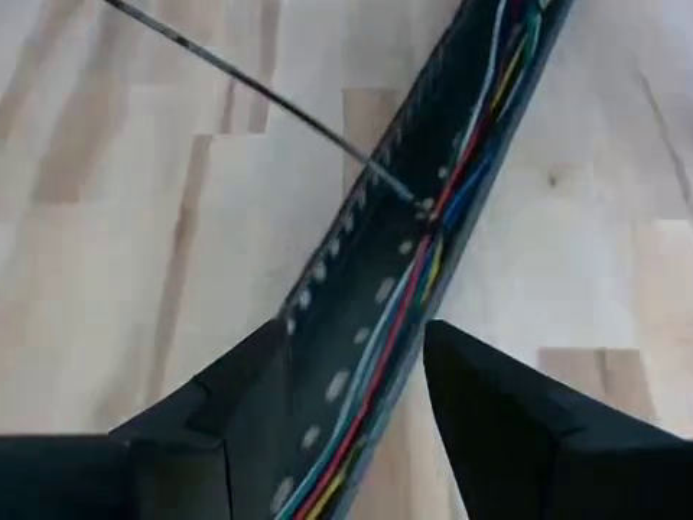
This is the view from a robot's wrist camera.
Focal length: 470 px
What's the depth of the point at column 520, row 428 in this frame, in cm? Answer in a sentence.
Its depth is about 6.7 cm.
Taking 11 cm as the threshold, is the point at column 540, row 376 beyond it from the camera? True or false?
False.
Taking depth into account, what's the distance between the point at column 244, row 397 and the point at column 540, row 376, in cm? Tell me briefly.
Somewhere around 4.8 cm.
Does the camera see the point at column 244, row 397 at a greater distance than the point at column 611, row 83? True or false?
False.
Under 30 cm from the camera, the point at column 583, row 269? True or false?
True.
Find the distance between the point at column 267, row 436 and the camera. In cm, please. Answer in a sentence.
Its depth is about 7.9 cm.
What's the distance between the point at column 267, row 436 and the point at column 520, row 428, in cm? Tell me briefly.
About 4.0 cm apart.
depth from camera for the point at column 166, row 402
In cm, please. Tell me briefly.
Somewhere near 6.3 cm.
